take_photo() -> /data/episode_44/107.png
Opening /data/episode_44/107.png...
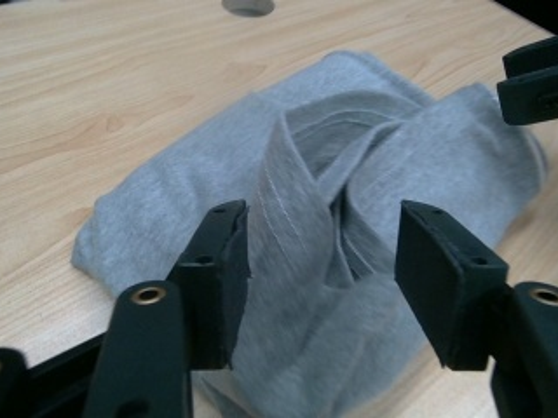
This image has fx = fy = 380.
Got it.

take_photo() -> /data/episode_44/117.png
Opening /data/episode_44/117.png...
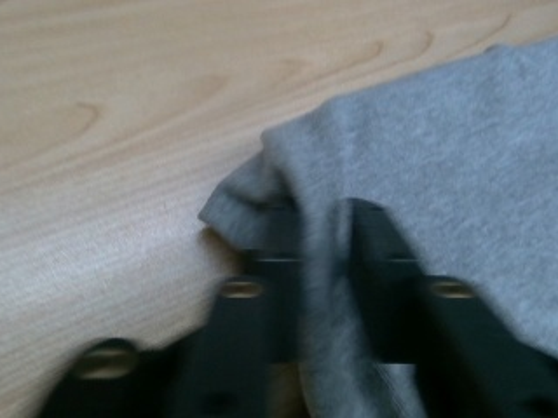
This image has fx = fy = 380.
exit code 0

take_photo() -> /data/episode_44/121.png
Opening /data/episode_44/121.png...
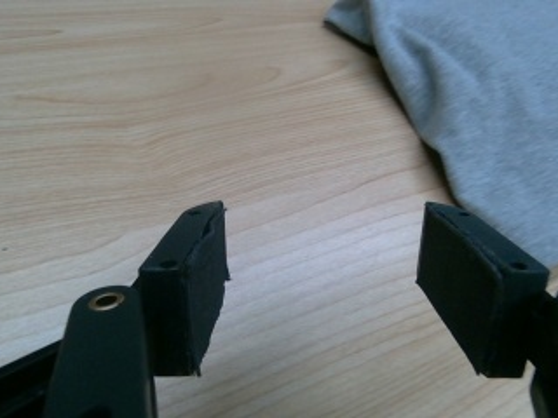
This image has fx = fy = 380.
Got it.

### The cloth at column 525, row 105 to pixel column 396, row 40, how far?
0.082m.

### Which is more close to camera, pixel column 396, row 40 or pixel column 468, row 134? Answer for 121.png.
Pixel column 468, row 134.

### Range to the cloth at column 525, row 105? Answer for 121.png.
0.204m.

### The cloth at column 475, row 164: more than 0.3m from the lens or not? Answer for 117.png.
No.

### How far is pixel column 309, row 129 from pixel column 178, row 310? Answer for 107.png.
0.123m.

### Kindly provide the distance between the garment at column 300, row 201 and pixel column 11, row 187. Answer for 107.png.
0.184m.

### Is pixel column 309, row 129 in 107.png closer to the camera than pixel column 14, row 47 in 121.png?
Yes.

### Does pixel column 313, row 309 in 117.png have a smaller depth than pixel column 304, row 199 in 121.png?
Yes.

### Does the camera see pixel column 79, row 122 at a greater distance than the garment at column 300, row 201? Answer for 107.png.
Yes.

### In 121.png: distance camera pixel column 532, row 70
0.215m.

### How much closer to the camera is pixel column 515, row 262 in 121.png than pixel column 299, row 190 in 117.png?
0.027m.

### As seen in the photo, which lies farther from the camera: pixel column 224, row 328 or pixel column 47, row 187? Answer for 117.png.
Pixel column 47, row 187.

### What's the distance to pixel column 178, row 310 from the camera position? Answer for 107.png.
0.065m.

